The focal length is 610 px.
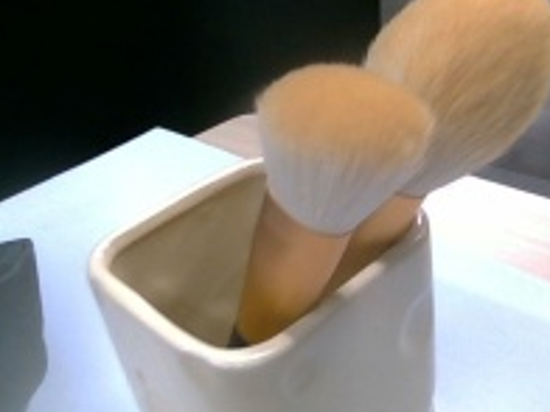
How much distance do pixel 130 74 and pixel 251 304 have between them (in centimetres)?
101.4

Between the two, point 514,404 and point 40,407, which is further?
point 40,407

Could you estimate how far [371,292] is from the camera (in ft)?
0.50

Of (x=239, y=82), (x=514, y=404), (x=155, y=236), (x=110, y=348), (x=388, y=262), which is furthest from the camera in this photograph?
(x=239, y=82)

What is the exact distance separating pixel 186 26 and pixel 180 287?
993 mm

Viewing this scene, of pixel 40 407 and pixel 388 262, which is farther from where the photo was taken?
pixel 40 407

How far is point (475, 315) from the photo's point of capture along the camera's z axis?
28.5 centimetres

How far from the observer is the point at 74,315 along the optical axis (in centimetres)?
33.4

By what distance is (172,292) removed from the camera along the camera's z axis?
0.21 m

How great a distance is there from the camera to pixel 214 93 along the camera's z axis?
1.20m

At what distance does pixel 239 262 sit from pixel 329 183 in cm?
12.0

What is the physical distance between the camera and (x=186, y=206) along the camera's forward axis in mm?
201

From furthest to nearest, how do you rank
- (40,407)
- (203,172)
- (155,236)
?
(203,172) > (40,407) > (155,236)

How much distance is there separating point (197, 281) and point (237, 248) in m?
0.02

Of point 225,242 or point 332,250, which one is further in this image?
point 225,242

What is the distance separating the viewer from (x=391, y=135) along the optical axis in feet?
0.35

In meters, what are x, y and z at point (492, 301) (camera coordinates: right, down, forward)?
(0.104, 0.046, 0.290)

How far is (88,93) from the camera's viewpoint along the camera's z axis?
1.06 metres

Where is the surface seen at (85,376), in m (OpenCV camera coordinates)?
(-0.091, 0.082, 0.292)

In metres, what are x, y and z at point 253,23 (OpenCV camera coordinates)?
(-0.040, -0.348, 1.175)

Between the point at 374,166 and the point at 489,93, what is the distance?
0.04 m

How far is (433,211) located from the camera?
39.7cm

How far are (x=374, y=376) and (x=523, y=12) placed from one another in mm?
97
